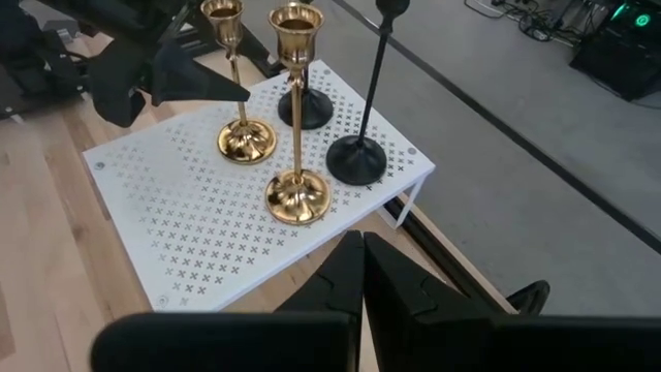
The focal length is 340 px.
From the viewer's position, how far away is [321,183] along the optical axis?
1.153ft

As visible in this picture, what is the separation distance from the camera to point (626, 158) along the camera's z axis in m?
1.819

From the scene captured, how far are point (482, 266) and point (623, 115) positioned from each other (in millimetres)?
1529

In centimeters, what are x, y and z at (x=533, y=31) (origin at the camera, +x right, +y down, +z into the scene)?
(153.6, -119.1, 253.6)

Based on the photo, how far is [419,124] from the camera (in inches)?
72.95

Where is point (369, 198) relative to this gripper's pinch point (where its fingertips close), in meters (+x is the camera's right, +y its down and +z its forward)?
(0.030, -0.007, 0.252)

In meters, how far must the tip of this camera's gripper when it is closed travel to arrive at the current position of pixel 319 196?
0.235

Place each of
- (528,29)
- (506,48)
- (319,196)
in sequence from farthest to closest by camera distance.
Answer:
1. (528,29)
2. (506,48)
3. (319,196)

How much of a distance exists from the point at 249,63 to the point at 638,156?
218.3cm

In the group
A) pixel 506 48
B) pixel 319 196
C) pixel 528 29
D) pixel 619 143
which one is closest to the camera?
pixel 319 196

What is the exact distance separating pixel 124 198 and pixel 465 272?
43.2 cm

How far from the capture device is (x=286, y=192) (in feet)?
1.103

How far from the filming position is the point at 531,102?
2.036m

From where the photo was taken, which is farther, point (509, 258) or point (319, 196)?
point (509, 258)

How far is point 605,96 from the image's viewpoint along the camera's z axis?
2.131 meters

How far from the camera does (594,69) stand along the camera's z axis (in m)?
2.199

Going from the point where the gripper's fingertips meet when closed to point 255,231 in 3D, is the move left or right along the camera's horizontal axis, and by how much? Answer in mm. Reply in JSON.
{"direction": "left", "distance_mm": 84}

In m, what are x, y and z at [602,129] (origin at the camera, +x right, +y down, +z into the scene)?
(1.582, -0.341, 1.944)

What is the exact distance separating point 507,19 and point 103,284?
3.104 meters

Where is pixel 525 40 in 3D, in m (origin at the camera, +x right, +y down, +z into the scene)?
(1.422, -1.082, 2.449)

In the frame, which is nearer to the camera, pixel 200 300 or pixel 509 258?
pixel 200 300

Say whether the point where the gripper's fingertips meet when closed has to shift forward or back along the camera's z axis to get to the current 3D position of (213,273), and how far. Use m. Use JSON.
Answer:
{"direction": "forward", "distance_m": 0.190}

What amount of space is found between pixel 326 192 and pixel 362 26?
235.3 centimetres

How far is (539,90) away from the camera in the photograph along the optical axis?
211.7 cm

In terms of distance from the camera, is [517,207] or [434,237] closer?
[434,237]

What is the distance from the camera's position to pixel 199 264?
0.304 metres

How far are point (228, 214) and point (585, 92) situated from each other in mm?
2576
